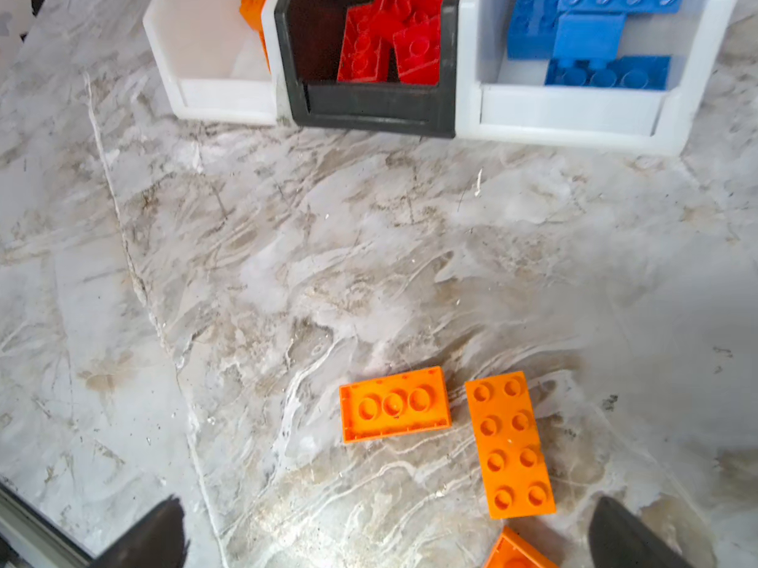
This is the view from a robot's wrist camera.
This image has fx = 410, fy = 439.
If objects are stored in an array ordered by image column, with index 0 at the left, which gets the last index: the short brick located at (x=395, y=404) or the long eight-stud brick located at (x=509, y=445)? the long eight-stud brick
If a divider were set up midway between the short brick located at (x=395, y=404) and the long eight-stud brick located at (x=509, y=445), which compartment would the short brick located at (x=395, y=404) end up in, from the camera's view: right or left? left
